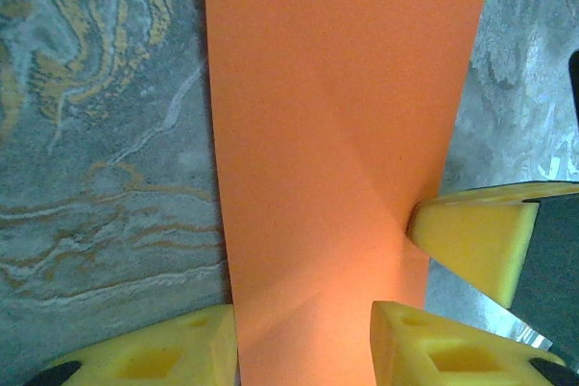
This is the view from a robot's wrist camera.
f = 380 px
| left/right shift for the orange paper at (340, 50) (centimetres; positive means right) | +0.9 |
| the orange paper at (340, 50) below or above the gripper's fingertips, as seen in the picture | above |
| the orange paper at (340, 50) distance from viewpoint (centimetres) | 9.1 |
